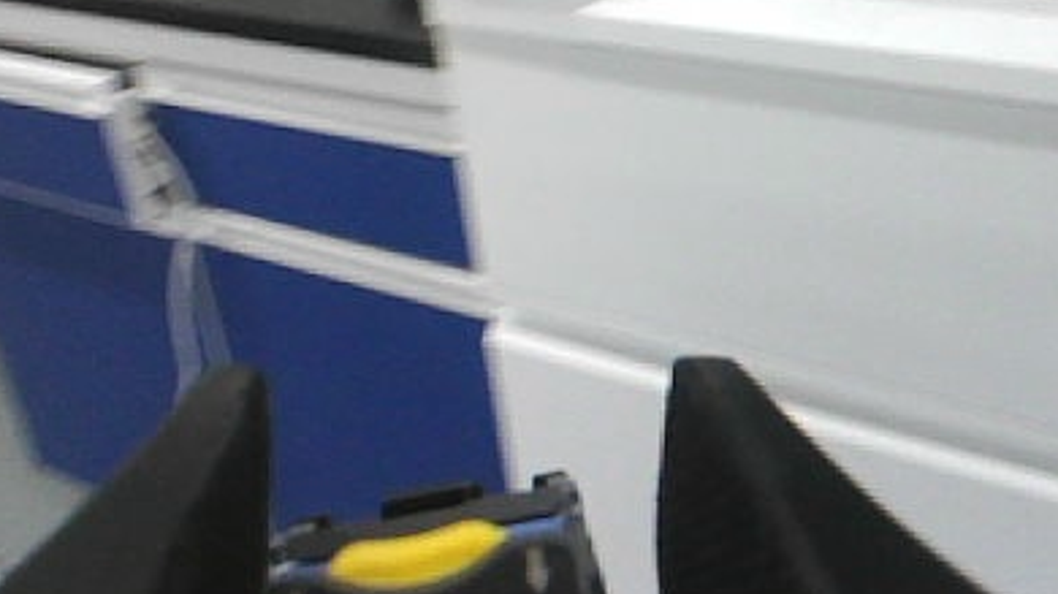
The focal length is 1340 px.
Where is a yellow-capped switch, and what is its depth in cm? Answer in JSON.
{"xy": [424, 557], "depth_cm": 11.2}
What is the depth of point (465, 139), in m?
0.821
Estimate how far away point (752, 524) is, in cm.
9.1
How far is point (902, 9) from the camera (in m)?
0.659
